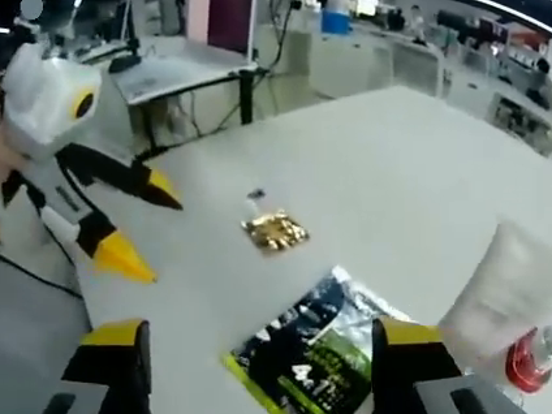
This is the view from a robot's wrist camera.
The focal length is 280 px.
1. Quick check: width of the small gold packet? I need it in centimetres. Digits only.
6.4
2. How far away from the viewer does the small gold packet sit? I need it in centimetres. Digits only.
34.3
